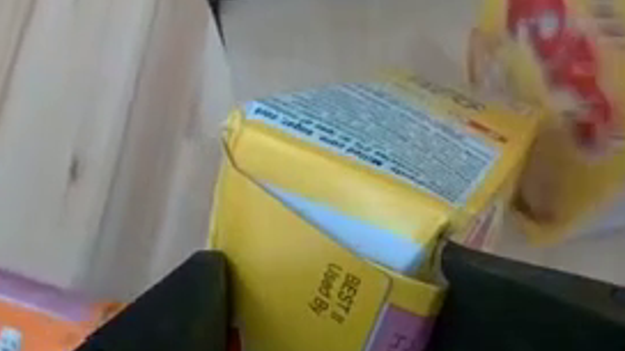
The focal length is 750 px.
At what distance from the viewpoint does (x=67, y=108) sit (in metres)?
0.431

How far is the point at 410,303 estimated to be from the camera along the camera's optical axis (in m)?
0.094

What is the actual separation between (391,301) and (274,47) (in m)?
0.198

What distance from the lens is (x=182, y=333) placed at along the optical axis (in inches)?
3.01

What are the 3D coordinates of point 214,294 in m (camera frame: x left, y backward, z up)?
(0.012, -0.092, -0.015)

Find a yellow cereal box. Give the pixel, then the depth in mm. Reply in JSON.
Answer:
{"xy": [332, 274], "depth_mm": 96}

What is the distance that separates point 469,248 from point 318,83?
0.187 m

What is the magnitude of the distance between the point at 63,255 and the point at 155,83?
4.44 inches

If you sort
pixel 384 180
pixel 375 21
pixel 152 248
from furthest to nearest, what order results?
pixel 152 248, pixel 375 21, pixel 384 180

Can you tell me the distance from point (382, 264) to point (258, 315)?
0.020m

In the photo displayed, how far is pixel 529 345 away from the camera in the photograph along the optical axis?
74mm

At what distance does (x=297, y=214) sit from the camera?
9.7 cm

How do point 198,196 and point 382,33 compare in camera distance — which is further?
point 198,196

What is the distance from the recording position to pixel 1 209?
0.418 meters

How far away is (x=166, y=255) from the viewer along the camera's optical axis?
1.336ft

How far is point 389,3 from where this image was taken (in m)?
0.280

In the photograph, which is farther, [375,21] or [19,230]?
[19,230]

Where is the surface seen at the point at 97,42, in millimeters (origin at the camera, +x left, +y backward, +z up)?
(131, -441, 81)
